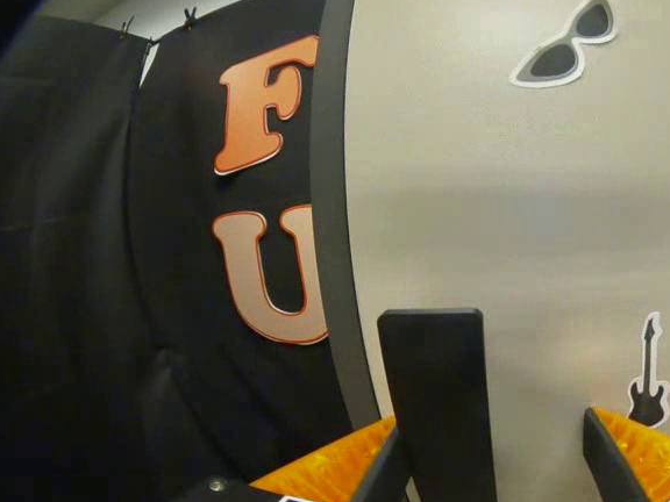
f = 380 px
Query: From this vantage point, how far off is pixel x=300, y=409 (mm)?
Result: 714 millimetres
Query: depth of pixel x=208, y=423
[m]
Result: 0.801 metres
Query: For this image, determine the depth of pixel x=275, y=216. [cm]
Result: 68.2 centimetres
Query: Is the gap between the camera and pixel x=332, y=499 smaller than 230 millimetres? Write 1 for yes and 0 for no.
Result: 1
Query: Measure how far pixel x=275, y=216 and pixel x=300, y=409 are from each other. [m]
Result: 0.424 metres
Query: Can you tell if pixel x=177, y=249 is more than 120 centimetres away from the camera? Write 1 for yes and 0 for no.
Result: 0
